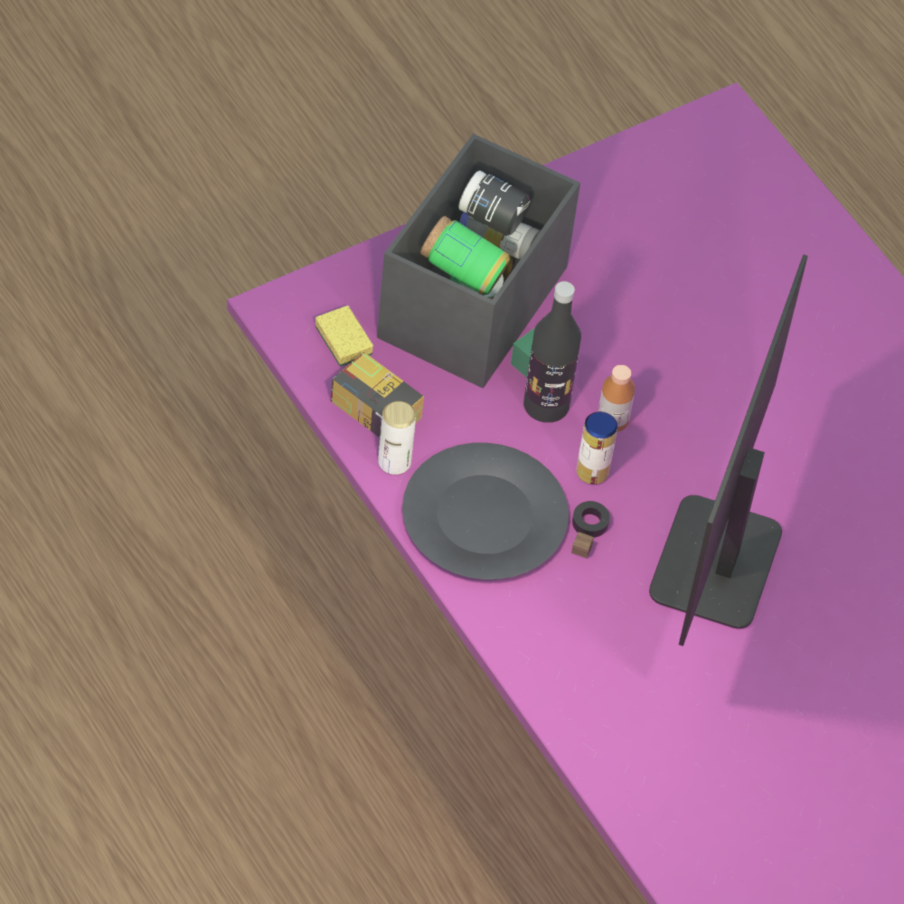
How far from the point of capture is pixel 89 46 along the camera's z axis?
686.1 cm

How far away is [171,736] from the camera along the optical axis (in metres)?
5.899

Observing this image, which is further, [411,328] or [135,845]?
[135,845]

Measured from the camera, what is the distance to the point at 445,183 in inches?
210.25

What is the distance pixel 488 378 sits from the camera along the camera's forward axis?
17.594 ft

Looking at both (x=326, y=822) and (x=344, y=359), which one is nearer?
(x=344, y=359)

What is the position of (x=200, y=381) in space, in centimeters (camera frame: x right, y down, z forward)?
(-49.0, -13.8, 637.1)

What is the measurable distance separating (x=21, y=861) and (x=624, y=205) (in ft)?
5.091

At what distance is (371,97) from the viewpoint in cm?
683.4

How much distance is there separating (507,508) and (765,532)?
0.412 metres

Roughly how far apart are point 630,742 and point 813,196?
3.815 feet

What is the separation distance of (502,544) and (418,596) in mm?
956

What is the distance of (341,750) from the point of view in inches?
232.57

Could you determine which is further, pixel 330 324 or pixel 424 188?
pixel 424 188

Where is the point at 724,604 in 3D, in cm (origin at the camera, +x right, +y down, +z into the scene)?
(42.7, 23.9, 513.4)

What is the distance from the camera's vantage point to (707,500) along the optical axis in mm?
5249

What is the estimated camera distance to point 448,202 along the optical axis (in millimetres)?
5410
